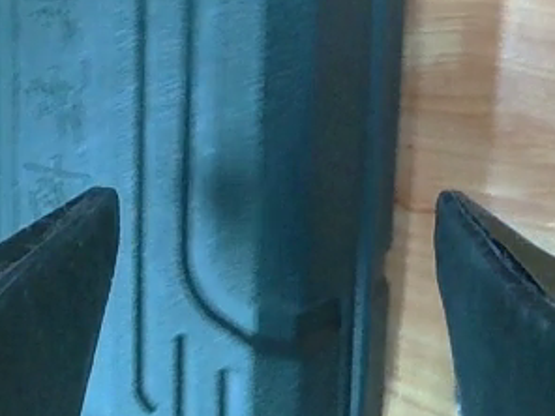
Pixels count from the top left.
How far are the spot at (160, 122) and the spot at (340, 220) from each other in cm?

4.6

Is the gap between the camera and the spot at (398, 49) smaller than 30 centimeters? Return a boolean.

True

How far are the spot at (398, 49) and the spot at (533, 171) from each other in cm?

4.8

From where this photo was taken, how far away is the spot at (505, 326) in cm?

10.1

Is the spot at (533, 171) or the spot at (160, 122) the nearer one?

spot at (160, 122)

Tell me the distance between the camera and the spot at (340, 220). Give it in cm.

16.5

